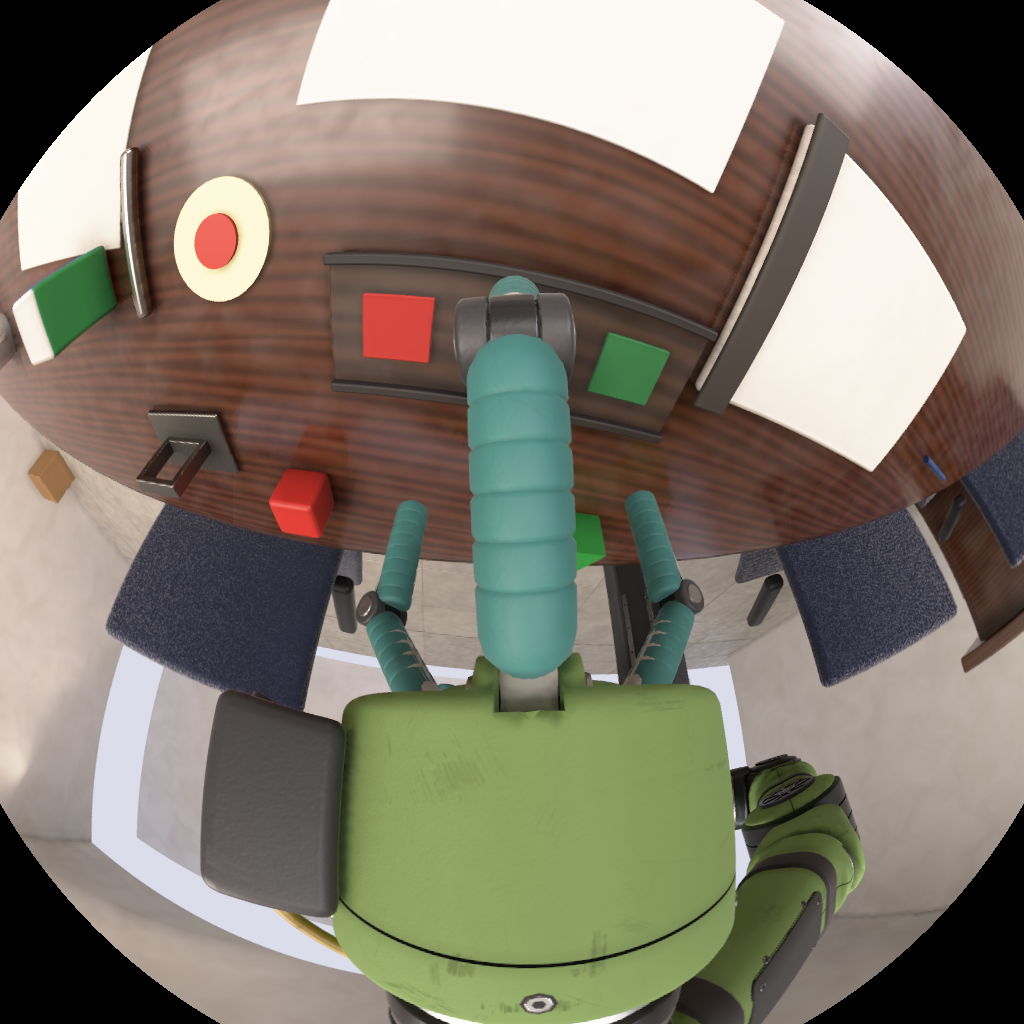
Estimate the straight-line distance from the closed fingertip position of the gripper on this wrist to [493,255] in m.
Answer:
0.143

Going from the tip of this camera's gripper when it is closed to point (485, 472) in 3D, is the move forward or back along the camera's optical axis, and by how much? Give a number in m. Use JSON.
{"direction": "back", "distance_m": 0.089}

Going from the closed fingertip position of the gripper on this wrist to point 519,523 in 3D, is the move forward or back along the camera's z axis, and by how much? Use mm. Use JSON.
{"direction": "back", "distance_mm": 90}

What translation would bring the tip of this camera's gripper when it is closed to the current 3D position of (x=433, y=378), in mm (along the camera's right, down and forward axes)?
(-60, -72, 104)

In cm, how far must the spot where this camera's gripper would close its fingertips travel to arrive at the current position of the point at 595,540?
23.0

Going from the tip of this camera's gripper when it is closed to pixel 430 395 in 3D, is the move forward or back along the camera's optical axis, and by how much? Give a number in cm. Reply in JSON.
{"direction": "forward", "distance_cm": 10.6}

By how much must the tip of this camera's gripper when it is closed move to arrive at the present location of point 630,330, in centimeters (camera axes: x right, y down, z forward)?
(7.4, -9.7, 7.4)

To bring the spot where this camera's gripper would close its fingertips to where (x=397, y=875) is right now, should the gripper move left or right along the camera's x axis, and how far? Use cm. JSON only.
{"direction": "left", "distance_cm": 1.9}

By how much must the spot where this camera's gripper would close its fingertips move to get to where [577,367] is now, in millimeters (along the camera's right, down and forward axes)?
(41, -77, 97)

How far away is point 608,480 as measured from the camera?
325 millimetres

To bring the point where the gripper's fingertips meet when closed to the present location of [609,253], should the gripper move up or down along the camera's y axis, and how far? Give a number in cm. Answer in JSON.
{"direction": "up", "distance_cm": 13.7}

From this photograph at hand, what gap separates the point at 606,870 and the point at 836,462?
0.463m

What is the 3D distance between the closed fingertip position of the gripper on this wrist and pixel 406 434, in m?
0.185

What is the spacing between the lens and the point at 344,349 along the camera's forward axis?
0.213m

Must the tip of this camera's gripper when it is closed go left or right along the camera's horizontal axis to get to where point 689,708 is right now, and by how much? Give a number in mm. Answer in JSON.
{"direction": "right", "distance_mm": 21}

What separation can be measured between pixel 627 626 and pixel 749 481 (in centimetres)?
52.9

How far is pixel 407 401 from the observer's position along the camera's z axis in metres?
0.260

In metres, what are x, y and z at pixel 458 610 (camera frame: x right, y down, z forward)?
(-0.353, 0.649, 2.263)

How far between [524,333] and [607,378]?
21.2 cm

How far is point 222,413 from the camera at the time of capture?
0.829 feet
